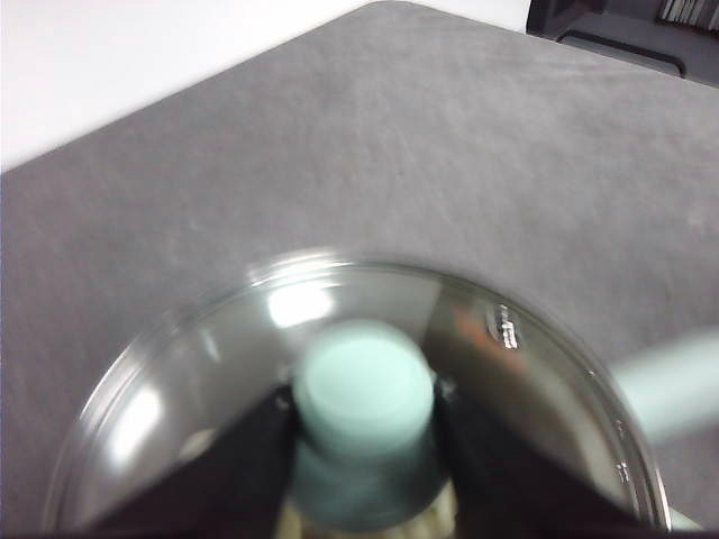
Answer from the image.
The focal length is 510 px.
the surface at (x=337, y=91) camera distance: 58.4 cm.
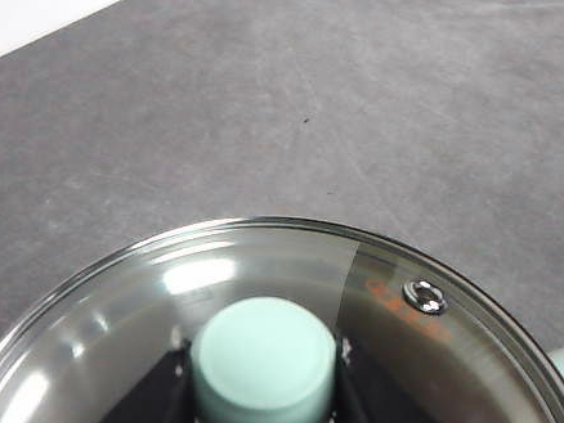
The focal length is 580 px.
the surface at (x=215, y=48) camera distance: 56.8 cm.
